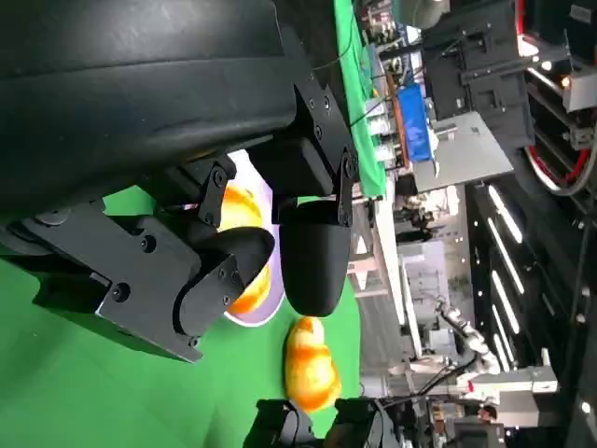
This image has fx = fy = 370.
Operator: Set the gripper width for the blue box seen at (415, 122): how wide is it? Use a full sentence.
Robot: The true width of the blue box seen at (415, 122) is 70 mm.
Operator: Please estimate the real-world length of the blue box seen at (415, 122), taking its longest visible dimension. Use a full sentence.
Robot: Judging from the image, the blue box seen at (415, 122) is about 258 mm long.
